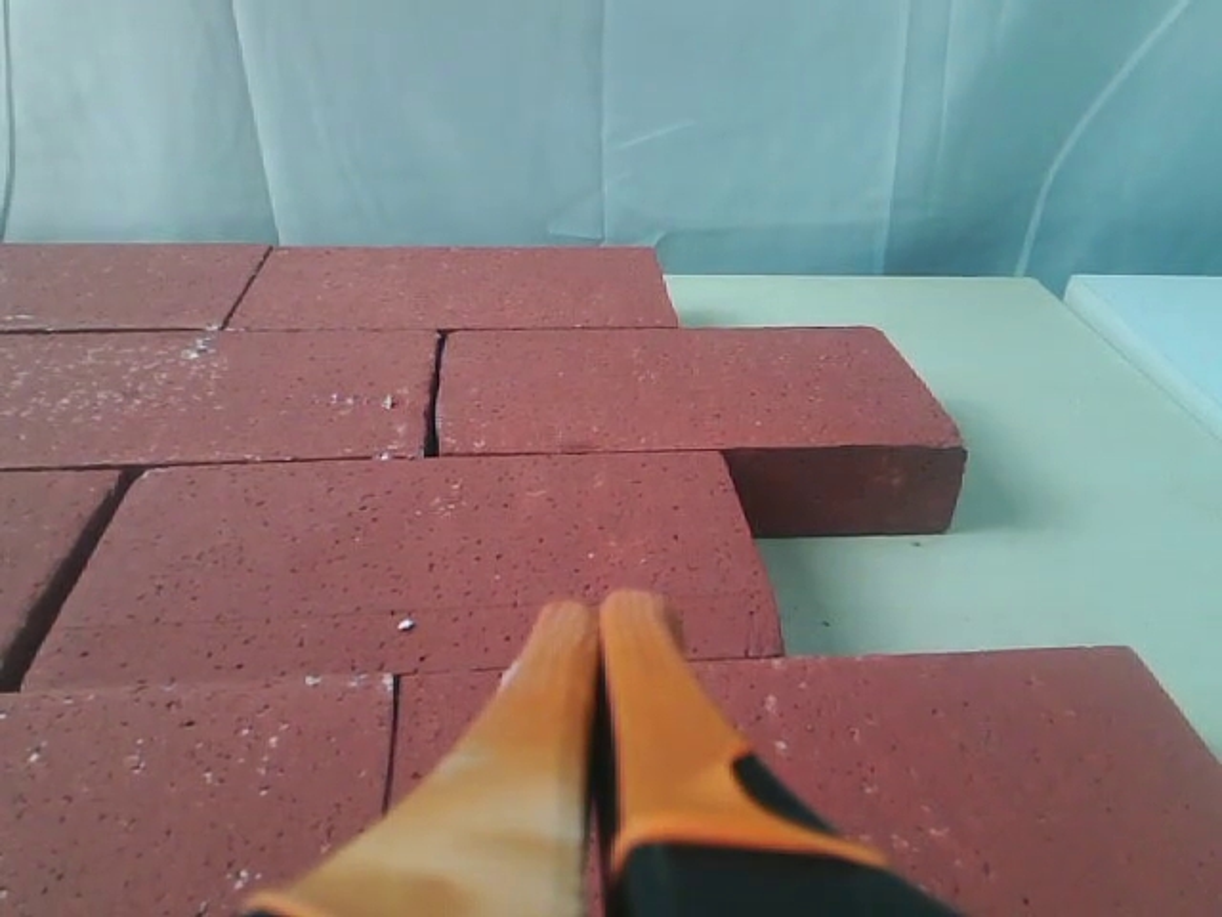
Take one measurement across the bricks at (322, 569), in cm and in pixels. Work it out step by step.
True size ≈ 23.5 cm
Opposite edges: (80, 579), (756, 553)
Size in the image = √((756 - 80)² + (579 - 553)²) = 676 px
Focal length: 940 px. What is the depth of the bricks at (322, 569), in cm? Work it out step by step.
Distance = focal length × true size / size in the image = 940 × 23.5 / 676 = 32.7 cm
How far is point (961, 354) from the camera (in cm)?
60.0
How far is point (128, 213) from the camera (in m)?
0.696
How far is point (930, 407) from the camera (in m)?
0.440
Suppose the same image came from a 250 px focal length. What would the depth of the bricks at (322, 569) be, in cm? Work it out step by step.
Distance = focal length × true size / size in the image = 250 × 23.5 / 676 = 8.7 cm
